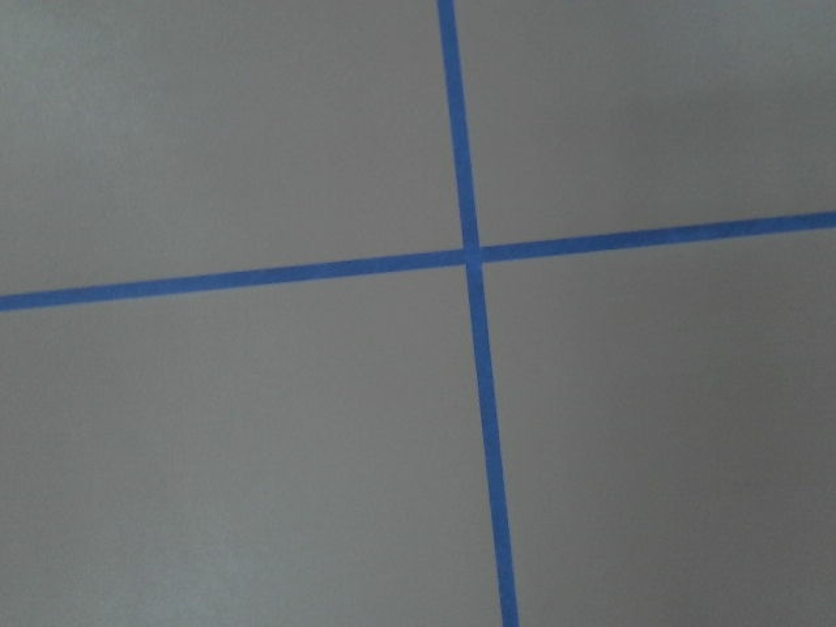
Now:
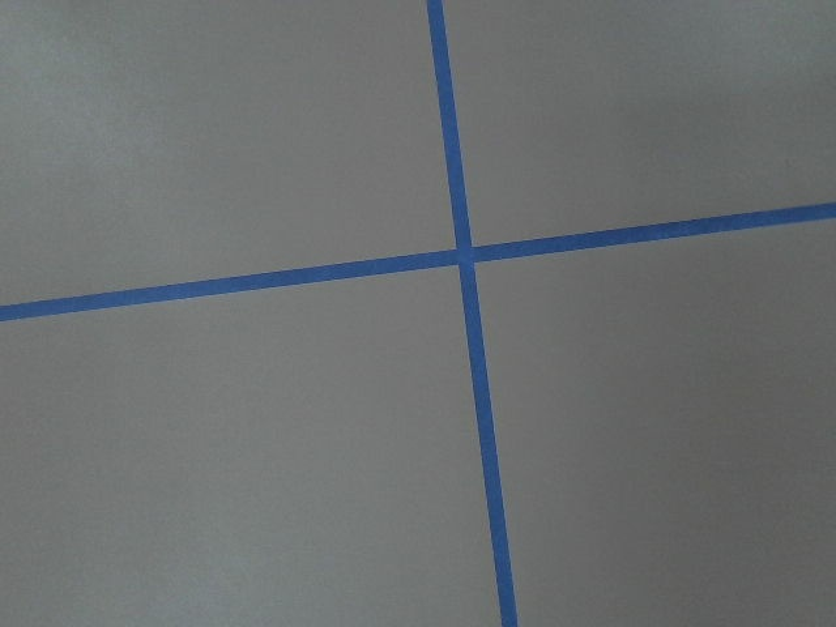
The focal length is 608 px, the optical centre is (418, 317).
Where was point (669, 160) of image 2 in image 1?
[689, 159]
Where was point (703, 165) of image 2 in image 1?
[725, 165]
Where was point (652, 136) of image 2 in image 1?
[672, 133]
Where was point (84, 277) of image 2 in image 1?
[73, 270]
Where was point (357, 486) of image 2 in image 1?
[355, 493]
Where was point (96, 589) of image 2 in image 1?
[84, 592]
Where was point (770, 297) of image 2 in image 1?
[790, 305]
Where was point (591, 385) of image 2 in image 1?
[600, 394]
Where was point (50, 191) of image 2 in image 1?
[37, 178]
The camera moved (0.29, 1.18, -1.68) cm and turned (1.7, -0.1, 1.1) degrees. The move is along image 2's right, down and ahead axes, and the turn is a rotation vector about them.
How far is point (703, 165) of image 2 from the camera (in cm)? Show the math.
In image 1: (725, 165)
Lens distortion: small
Corrected for the turn = (725, 165) rotated by (-1.7, 0.1, -1.1) degrees = (721, 178)
Disparity in x = 721 - 703 = 18 px
Pixels from centre = 721 - 418 = 303 px
Depth = (focal length · move right - pixels from centre · move ahead) / disparity = (608 · 0.29 - 303 · (-1.68)) / 18 = (176.32 - (-509.04)) / 18 = 685.36 / 18 = 38.1 cm
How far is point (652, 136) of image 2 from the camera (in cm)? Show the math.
In image 1: (672, 133)
Lens distortion: small
Corrected for the turn = (672, 133) rotated by (-1.7, 0.1, -1.1) degrees = (668, 148)
Disparity in x = 668 - 652 = 16 px
Pixels from centre = 668 - 418 = 250 px
Depth = (focal length · move right - pixels from centre · move ahead) / disparity = (608 · 0.29 - 250 · (-1.68)) / 16 = (176.32 - (-420)) / 16 = 596.32 / 16 = 37.3 cm
